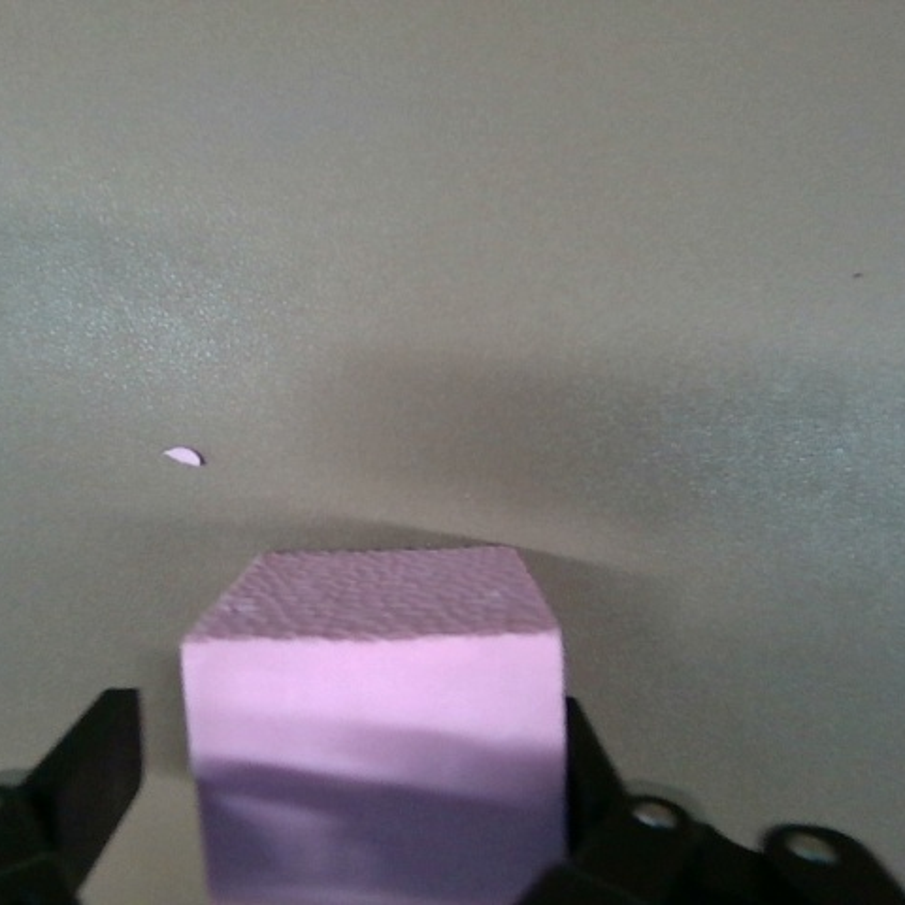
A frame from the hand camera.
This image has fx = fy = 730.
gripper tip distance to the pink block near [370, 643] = 64 mm
